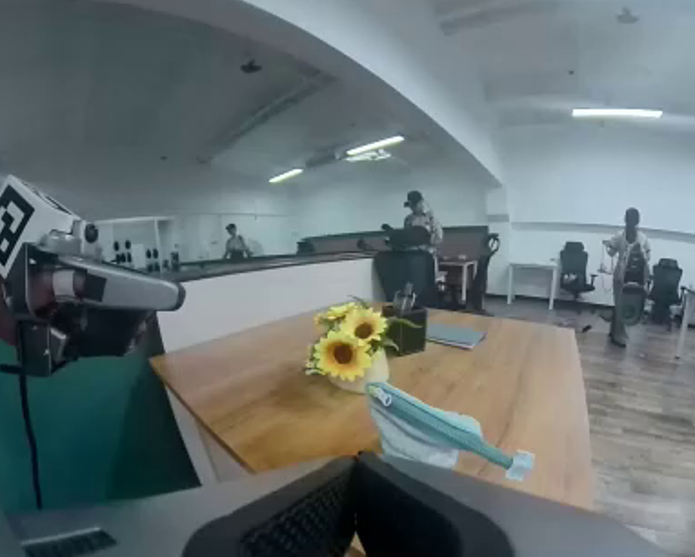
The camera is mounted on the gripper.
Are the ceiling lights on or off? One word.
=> On
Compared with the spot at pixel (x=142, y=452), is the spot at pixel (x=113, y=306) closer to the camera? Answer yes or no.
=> yes
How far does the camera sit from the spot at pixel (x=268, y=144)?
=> 4649 mm
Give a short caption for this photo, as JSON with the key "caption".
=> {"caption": "A robot gripper at a wooden desk in an office, with people in the background"}
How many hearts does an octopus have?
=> Three hearts
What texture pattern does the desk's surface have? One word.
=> Woodgrain
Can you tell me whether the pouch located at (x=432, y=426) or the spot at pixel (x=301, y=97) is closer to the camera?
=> the pouch located at (x=432, y=426)
